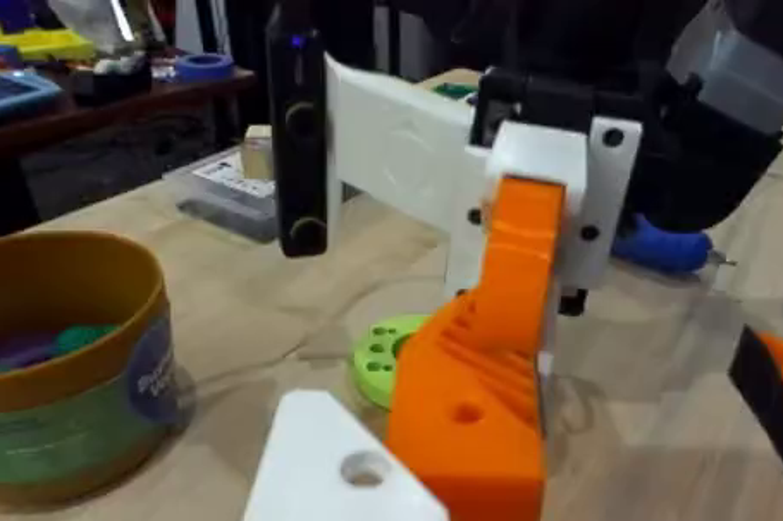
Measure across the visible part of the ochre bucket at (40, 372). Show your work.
Physical size ~ 15.5 cm
Edges: (19, 233), (52, 503)
Size in pixels = sqrt((52 - 19)**2 + (503 - 233)**2) = 272 px
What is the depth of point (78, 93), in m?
1.013
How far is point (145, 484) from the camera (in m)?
0.344
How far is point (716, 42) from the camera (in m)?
0.284
